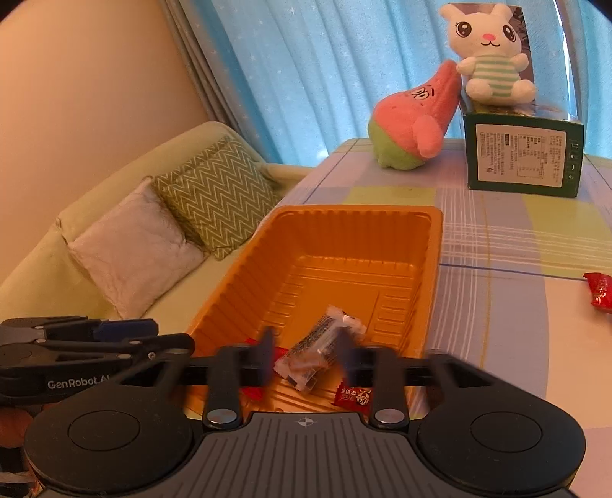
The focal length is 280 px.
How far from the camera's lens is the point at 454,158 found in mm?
483

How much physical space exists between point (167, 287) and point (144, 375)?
1.072 metres

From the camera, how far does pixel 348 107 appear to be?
87.2 cm

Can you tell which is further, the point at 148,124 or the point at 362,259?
the point at 148,124

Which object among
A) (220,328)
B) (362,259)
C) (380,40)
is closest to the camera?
(220,328)

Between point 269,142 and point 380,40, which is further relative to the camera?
point 269,142

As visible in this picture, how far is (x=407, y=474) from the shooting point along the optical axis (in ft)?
0.129

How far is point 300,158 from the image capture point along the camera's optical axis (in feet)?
4.165

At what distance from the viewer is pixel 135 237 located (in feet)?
3.092

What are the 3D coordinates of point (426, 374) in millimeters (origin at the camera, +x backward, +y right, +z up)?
(-79, 38, -34)

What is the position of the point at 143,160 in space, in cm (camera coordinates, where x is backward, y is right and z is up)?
(-107.4, -72.4, 46.9)

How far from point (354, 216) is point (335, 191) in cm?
18.9

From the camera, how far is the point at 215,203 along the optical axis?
3.456 ft

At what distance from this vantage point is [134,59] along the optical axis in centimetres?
98.5

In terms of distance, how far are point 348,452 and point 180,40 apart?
1725 millimetres

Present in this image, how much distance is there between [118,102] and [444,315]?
1547 mm

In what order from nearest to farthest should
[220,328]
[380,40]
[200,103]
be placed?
[220,328], [380,40], [200,103]

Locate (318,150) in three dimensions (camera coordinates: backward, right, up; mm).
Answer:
(-1189, 56, 501)

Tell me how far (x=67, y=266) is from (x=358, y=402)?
123.9cm

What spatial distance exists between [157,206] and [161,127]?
546mm

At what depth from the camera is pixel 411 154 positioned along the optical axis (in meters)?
0.452

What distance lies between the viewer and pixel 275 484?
0.038m
